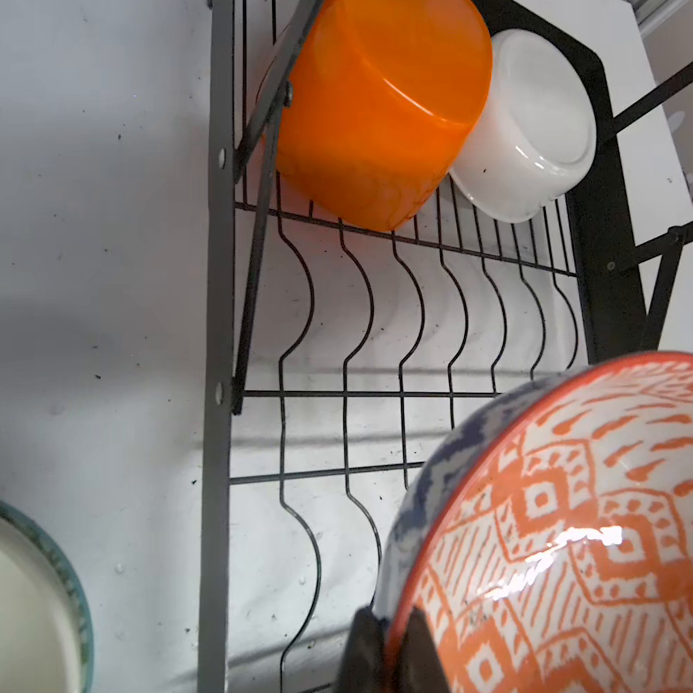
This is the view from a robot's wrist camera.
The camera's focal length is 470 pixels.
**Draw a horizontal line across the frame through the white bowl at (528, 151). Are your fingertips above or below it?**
The fingertips appear below the white bowl at (528, 151) in the frame.

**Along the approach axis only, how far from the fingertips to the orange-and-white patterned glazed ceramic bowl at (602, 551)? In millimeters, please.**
About 44 millimeters.

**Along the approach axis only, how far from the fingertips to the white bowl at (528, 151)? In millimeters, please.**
About 238 millimeters.

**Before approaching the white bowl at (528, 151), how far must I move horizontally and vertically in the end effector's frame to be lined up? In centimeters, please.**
The sideways and vertical offset from the gripper's axis to the white bowl at (528, 151) is 8.9 centimeters to the right and 6.8 centimeters up.

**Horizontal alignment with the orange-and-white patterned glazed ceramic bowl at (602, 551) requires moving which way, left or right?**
Right, judging by the image.

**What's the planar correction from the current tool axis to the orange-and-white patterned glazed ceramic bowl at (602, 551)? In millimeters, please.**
It's 70 millimeters to the right and 28 millimeters down in the gripper's frame.

